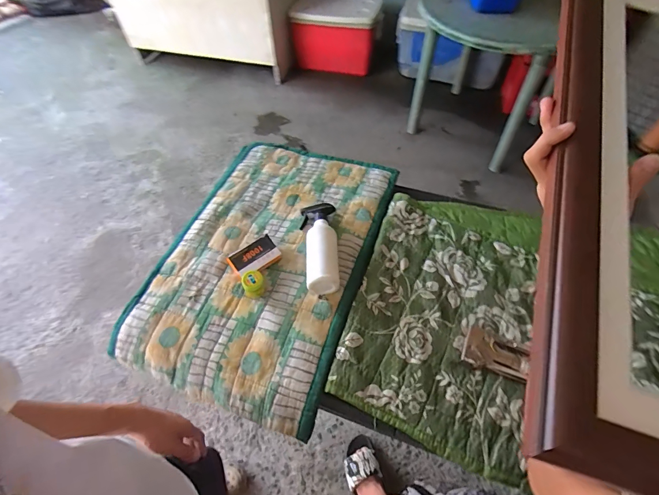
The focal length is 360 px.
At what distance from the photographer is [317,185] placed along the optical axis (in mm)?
974

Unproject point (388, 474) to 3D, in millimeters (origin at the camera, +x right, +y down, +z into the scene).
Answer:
(197, 768, 1240)

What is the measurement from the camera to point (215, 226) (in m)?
0.895

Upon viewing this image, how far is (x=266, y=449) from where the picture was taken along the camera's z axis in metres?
1.273

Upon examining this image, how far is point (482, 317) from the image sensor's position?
0.750m

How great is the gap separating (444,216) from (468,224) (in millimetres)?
58

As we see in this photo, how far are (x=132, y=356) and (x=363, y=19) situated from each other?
2.388m

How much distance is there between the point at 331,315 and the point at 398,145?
1.670 metres

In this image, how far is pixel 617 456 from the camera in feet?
0.774

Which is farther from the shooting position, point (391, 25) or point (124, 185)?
point (391, 25)

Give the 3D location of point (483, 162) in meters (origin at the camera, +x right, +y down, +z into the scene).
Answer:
(0.863, -0.475, 2.070)

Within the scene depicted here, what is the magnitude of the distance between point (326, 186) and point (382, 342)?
17.34 inches

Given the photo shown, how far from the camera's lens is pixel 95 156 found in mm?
2173

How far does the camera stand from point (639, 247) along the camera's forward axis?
844 millimetres

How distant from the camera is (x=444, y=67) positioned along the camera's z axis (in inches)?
95.25

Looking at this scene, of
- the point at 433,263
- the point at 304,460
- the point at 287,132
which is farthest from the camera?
the point at 287,132

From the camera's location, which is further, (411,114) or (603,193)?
(411,114)

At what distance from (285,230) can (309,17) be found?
7.217ft

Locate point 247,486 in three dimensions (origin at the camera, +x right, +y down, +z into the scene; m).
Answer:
(-0.274, 0.796, 1.207)

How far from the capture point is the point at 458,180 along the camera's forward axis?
80.74 inches

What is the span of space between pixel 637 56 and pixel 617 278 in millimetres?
2518

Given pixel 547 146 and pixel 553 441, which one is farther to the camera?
pixel 547 146

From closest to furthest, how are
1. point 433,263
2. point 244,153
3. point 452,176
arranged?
point 433,263 → point 244,153 → point 452,176
